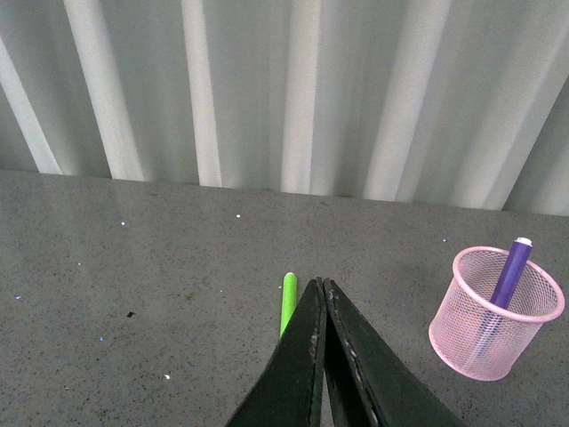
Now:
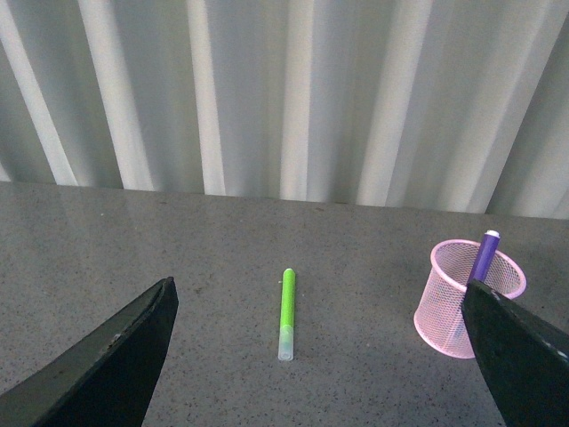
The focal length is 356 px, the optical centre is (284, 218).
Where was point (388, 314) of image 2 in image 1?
[401, 326]
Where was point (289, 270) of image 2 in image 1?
[290, 275]
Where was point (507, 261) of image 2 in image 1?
[540, 274]
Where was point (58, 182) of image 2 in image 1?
[40, 170]
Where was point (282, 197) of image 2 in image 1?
[283, 189]
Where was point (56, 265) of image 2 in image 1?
[32, 265]
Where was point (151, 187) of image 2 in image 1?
[141, 176]
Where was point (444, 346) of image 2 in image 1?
[464, 367]
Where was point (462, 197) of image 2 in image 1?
[479, 193]
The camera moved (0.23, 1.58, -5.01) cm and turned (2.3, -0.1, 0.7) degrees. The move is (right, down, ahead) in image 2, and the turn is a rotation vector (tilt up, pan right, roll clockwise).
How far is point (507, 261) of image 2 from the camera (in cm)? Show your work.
In image 1: (540, 274)
Lens distortion: small
Without the rotation = (540, 274) rotated by (-2.3, 0.1, -0.7) degrees = (543, 286)
Disparity in x = 543 − 507 = 36 px
Pixels from centre = 543 − 284 = 259 px
Depth = (focal length × move right − pixels from centre × move ahead) ÷ disparity = (356 × 0.23 − 259 × (-5.01)) ÷ 36 = (81.88 − (-1297.59)) ÷ 36 = 1379.47 ÷ 36 = 38.3 cm
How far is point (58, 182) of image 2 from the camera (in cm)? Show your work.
In image 1: (40, 170)
Lens distortion: small
Without the rotation = (40, 170) rotated by (-2.3, 0.1, -0.7) degrees = (42, 187)
Disparity in x = 42 − 58 = -16 px
Pixels from centre = 42 − 284 = -242 px
Depth = (focal length × move right − pixels from centre × move ahead) ÷ disparity = (356 × 0.23 − (-242) × (-5.01)) ÷ (-16) = (81.88 − 1212.42) ÷ (-16) = -1130.54 ÷ (-16) = 70.7 cm
